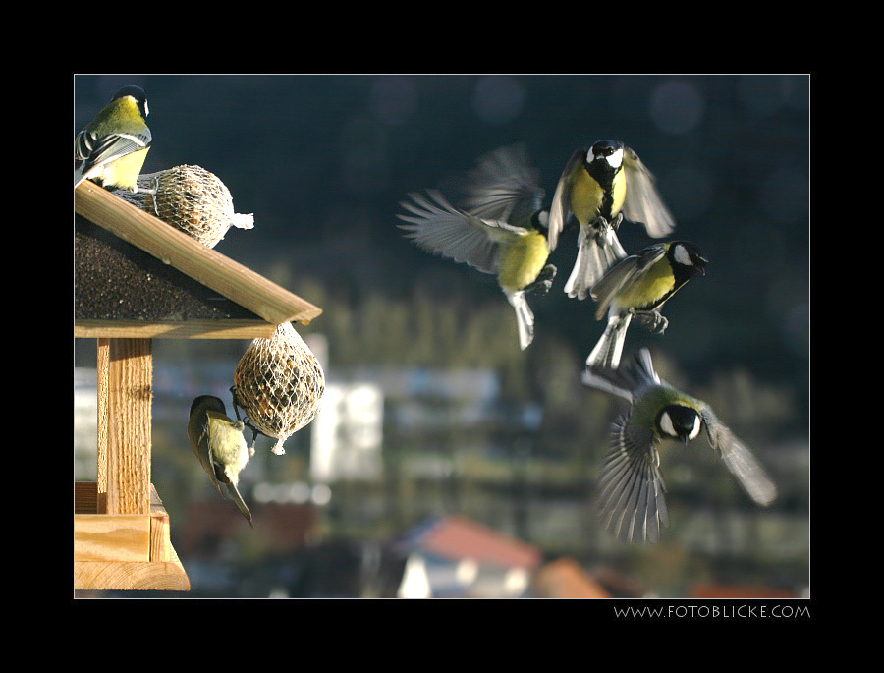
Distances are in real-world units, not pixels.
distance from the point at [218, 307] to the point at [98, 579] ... 26.8 cm.
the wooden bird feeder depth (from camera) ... 113.8 cm.
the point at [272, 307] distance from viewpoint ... 113.9 cm.
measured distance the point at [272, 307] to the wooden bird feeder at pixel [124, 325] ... 12.6 cm.
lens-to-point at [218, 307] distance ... 114.4 cm.
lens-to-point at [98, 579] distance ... 119.0 cm.
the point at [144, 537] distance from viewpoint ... 119.7 cm.
